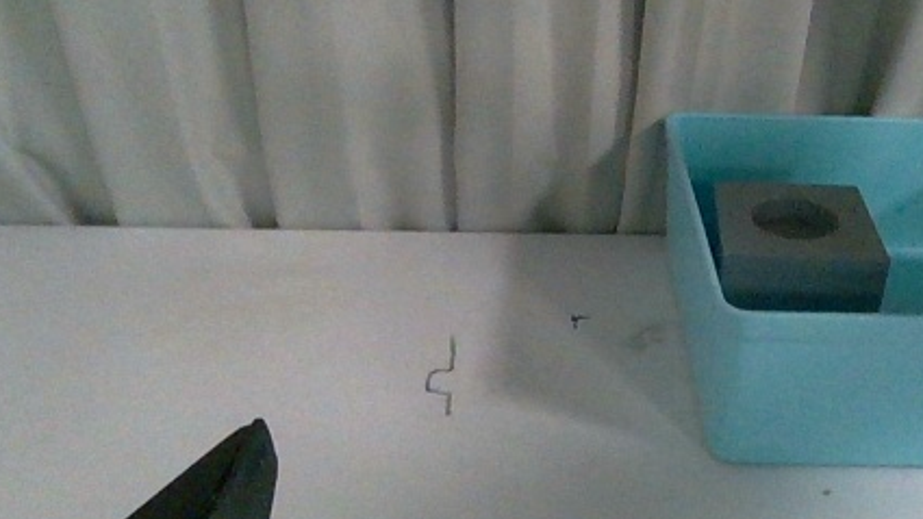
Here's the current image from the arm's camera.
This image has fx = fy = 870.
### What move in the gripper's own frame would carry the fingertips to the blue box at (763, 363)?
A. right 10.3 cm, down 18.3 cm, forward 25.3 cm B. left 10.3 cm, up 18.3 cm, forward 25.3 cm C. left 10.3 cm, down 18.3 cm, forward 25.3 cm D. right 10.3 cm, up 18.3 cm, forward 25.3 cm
A

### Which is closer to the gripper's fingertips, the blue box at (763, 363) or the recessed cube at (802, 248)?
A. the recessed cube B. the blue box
B

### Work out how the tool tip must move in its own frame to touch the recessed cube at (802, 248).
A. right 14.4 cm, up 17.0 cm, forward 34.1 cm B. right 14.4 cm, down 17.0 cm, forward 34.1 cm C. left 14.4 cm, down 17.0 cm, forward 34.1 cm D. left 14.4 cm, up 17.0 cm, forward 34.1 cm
B

